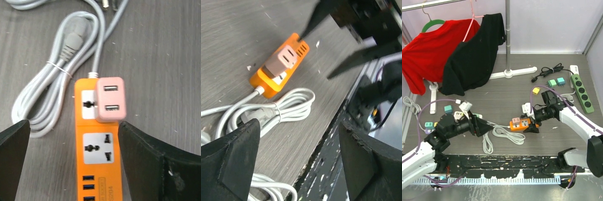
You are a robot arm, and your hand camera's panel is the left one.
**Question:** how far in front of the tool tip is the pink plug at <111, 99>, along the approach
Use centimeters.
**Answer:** 2.5 cm

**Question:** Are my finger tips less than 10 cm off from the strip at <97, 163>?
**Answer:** yes

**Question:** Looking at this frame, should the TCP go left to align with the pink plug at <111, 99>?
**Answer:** no

